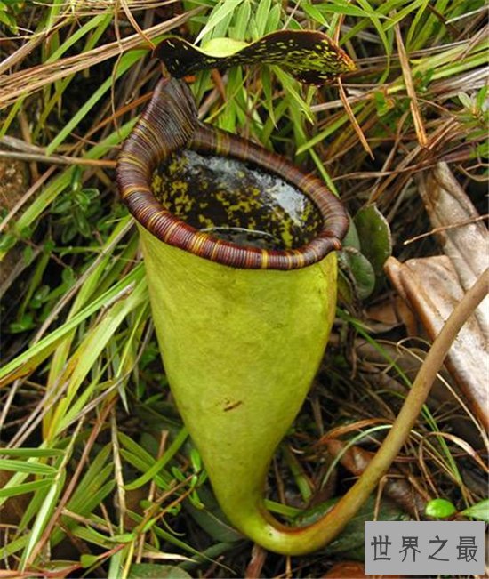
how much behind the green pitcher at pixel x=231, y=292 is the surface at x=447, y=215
8.7 cm behind.
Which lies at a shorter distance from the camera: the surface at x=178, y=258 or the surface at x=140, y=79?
Should be the surface at x=178, y=258.
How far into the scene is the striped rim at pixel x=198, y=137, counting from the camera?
44.4 cm.
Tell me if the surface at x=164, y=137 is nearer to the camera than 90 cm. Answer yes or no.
yes
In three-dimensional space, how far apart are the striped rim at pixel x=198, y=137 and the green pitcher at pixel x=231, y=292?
Roughly 7.3 cm.
